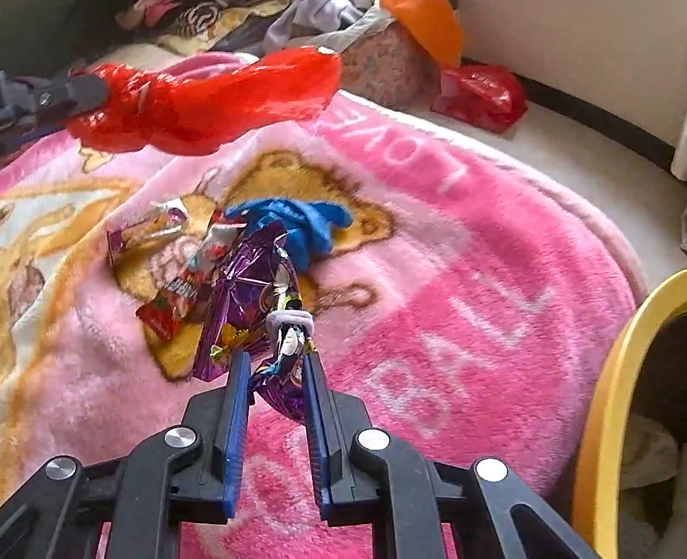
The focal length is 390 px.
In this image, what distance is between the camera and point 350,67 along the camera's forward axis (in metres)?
1.24

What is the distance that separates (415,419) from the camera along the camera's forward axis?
0.623 ft

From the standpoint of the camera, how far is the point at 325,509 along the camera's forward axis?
2.58 inches

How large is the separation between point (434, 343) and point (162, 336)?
0.17m

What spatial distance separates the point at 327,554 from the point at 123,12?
6.635 ft

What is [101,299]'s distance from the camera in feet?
0.86

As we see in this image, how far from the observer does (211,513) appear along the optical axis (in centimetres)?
6.2

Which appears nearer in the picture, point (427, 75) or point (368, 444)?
point (368, 444)

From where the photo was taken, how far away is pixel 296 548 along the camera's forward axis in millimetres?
151

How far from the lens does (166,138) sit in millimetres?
151

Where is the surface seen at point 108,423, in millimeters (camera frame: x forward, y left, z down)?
(194, 138, 90)

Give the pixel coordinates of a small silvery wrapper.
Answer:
(149,230)

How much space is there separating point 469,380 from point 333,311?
0.09 m

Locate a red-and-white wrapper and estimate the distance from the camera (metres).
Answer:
(184, 288), 0.242 metres

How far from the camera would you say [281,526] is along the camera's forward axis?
6.19 inches

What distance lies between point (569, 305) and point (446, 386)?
98mm

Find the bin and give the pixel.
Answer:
(615, 359)

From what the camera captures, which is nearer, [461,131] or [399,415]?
[399,415]

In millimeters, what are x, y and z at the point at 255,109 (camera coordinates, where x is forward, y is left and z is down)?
(148, 34, -70)

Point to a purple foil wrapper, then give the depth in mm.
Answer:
(244,288), 139 mm
